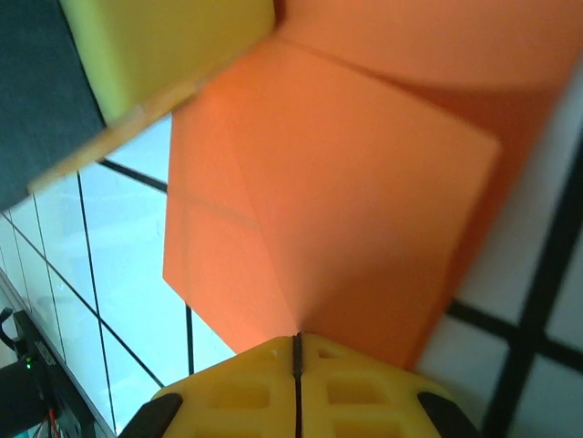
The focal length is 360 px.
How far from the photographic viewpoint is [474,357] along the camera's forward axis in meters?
0.065

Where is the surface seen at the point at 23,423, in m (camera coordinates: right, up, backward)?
(-0.233, -0.175, -0.311)

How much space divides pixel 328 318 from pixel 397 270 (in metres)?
0.024

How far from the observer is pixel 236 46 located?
0.214 feet

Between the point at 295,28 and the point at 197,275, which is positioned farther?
the point at 197,275

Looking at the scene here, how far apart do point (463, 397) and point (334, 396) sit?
24 mm

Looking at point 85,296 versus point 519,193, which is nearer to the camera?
point 519,193

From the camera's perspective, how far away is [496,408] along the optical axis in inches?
2.53

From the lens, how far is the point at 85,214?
0.630 feet

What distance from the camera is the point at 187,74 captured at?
6.0 cm

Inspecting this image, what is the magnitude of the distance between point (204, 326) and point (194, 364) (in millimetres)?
24

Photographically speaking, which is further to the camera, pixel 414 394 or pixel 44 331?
pixel 44 331

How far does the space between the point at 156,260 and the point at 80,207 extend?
3.17 inches

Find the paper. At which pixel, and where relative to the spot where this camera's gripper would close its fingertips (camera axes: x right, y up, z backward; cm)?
(346, 201), offset (1.0, 3.9, 1.7)

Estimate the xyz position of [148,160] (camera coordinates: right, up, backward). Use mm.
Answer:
(-52, 23, -130)

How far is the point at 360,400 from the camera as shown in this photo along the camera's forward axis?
0.072 m

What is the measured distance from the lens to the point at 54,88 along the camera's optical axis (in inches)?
2.07

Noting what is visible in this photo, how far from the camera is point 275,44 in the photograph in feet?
0.259

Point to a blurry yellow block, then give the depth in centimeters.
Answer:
(164, 46), 5.6 centimeters
